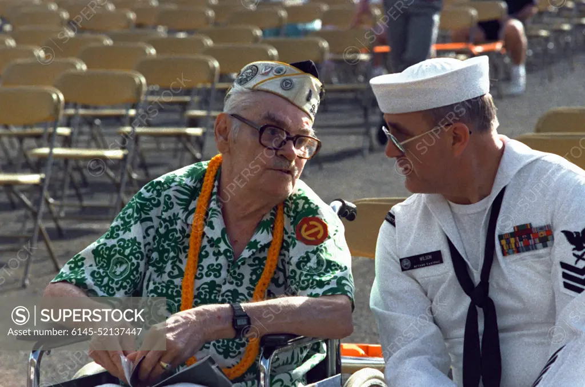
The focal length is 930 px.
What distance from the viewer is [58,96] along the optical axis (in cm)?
616

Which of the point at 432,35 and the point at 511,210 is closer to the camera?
the point at 511,210

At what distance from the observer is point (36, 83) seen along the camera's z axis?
7773 mm

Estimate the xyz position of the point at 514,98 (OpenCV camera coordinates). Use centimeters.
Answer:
(278, -119, 1166)

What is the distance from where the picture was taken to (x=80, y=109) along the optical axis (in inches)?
369

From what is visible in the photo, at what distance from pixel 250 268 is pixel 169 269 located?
0.25 m

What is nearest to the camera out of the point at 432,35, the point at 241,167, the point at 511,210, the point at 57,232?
the point at 511,210

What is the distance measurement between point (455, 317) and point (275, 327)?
0.49 meters

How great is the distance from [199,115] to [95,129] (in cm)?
140

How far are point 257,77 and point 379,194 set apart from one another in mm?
4561

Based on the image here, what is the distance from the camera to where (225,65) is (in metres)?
8.27

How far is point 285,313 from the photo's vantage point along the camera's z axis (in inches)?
103

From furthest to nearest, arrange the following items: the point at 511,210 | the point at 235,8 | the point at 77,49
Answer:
the point at 235,8 → the point at 77,49 → the point at 511,210

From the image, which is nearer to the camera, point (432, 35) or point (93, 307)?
point (93, 307)

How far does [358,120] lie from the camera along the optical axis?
10812 mm

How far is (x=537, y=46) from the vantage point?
16266 mm

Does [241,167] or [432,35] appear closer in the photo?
[241,167]

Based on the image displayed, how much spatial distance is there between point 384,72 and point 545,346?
1053 centimetres

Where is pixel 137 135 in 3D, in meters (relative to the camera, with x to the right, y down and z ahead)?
(-1.22, -0.45, 7.30)

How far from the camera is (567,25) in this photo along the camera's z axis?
14.9 m

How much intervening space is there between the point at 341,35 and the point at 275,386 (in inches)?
294

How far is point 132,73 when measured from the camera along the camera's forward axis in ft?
22.4

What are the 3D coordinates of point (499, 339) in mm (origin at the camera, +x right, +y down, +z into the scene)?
(545, 385, 2447)
